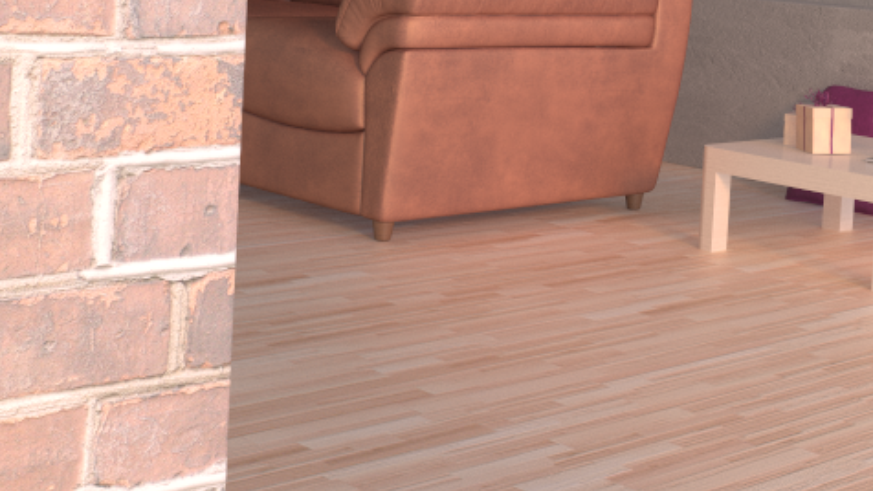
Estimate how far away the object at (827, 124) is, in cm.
373.3
